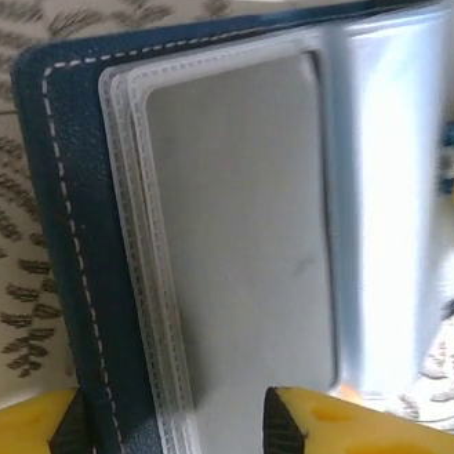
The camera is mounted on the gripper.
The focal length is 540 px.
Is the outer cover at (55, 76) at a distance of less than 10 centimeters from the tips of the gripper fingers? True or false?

true

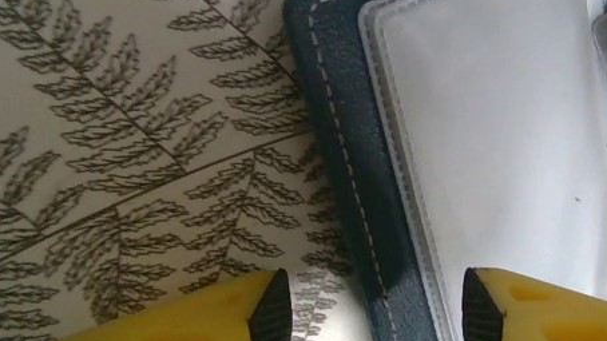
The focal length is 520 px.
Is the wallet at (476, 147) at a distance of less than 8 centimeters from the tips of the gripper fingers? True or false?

true

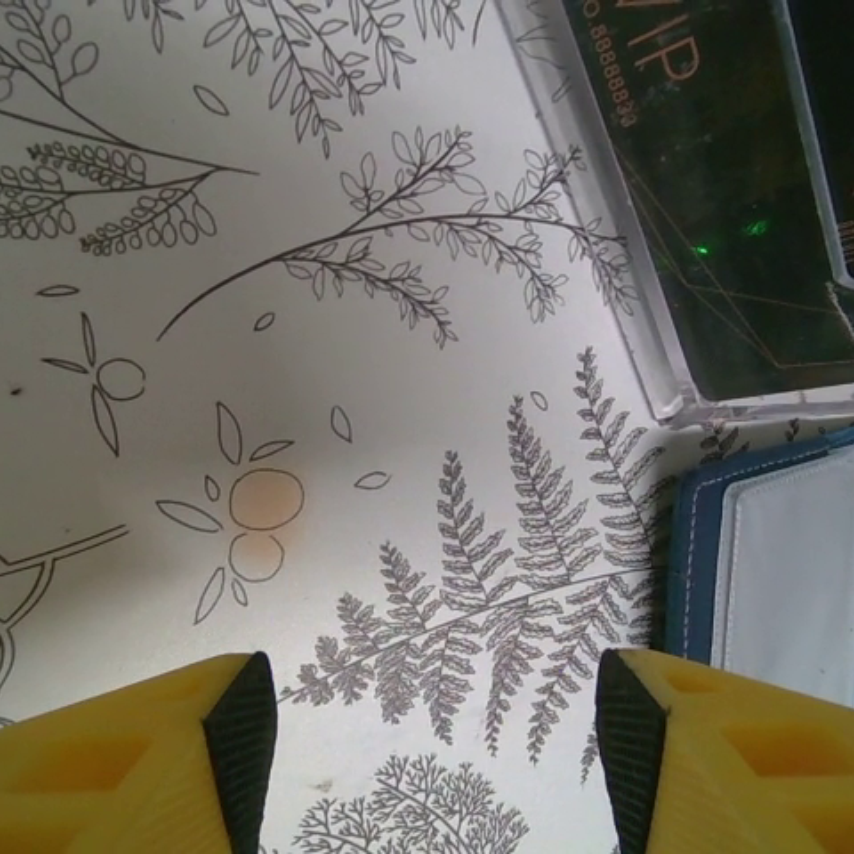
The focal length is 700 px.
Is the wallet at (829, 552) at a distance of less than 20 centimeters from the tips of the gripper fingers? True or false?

true

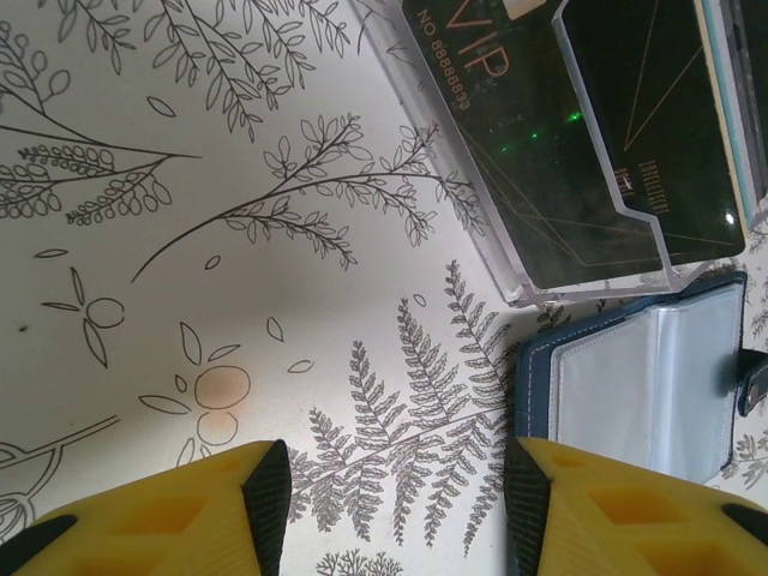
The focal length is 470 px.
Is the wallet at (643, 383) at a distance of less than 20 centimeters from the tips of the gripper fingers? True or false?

true

